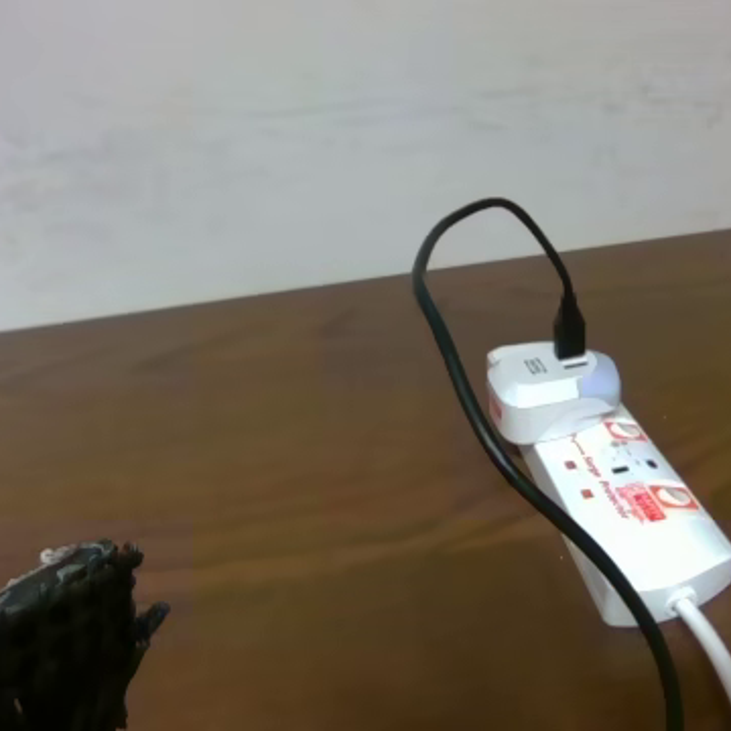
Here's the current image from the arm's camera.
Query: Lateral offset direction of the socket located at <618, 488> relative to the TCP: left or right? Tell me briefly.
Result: Looks like right.
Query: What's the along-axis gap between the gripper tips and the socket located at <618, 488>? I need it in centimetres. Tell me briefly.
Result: Approx. 19.2 centimeters.
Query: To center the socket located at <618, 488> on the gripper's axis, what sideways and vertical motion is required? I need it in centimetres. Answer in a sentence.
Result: The gripper should go 8.1 centimeters right and 11.6 centimeters down.
